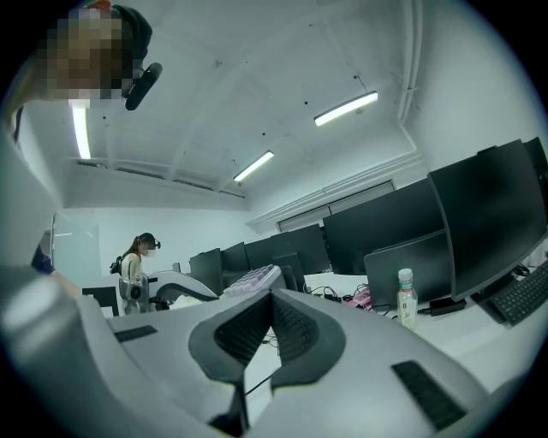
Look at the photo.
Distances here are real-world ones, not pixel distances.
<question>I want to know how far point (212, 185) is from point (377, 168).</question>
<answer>Just about 4.54 meters.</answer>
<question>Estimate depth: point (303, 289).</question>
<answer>Roughly 0.74 meters.</answer>
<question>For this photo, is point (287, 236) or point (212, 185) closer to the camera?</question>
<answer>point (287, 236)</answer>
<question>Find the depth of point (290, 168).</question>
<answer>About 3.58 meters.</answer>
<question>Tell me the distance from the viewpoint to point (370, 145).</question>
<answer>I'd say 2.29 meters.</answer>
